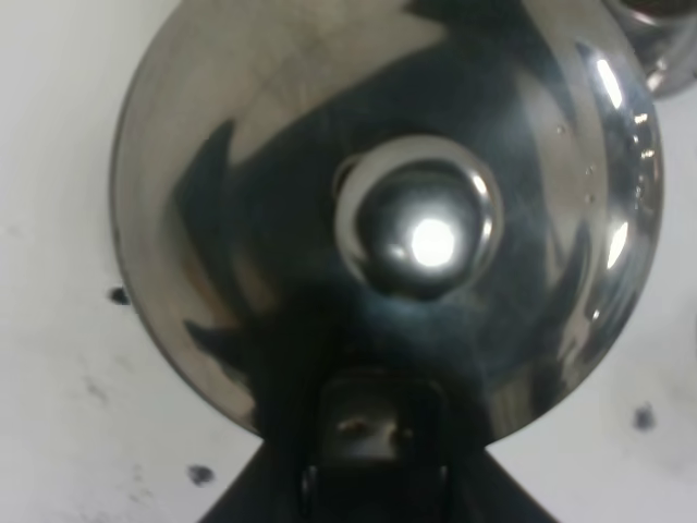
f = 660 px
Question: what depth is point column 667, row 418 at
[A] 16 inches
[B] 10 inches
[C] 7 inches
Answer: B

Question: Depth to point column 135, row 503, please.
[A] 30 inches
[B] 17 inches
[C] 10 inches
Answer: C

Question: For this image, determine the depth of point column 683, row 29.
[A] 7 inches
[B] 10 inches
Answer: B

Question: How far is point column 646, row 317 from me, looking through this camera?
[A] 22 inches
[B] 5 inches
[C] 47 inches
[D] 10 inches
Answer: D

